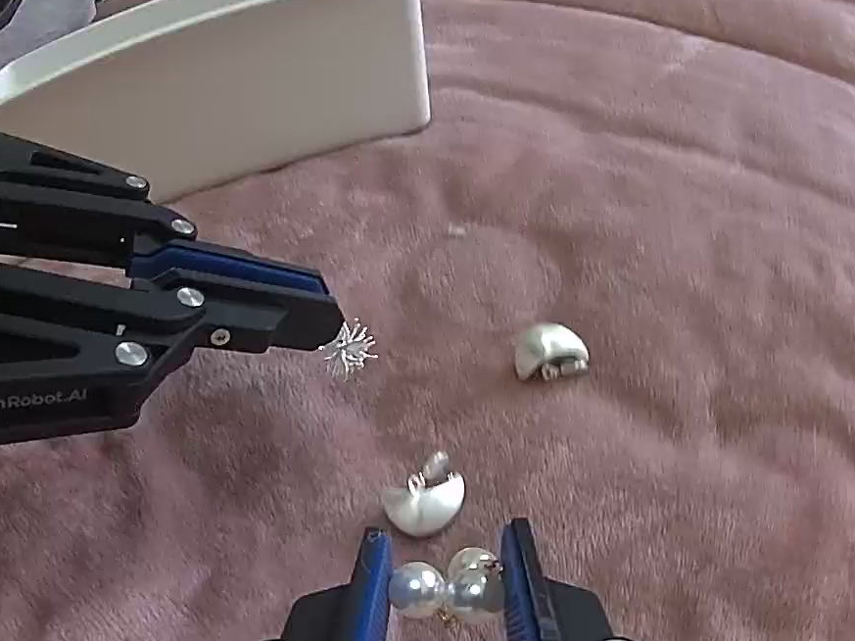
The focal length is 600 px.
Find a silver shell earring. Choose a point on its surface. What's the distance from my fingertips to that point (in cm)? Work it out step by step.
Where the fingertips would meet: at (453, 554), depth ≈ 12.9 cm
Silver shell earring: at (549, 352), depth ≈ 20.2 cm
Forward = object depth - fingertip depth = 20.2 - 12.9 = 7.3 cm
Right of the fingertips ≈ 3.3 cm
Down from the fingertips ≈ -4.9 cm
Straight-line distance = sqrt(forward^2 + right^2 + down^2) = sqrt(7.3^2 + 3.3^2 + (-4.9)^2) = 9.4 cm
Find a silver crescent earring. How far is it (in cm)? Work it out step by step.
Position in the image: (422, 502)
Opposite edges: (409, 477), (447, 526)
Size in the image = sqrt((447 - 409)^2 + (526 - 477)^2) = 62 px
Actual size ≈ 1.9 cm
Distance from the camera = focal length * actual size / size in the image = 600 * 1.9 / 62 = 18.4 cm
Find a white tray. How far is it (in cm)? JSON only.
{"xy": [214, 71], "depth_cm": 25.0}
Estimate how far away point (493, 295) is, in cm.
22.7
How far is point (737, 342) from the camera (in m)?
0.203
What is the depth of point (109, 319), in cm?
11.6
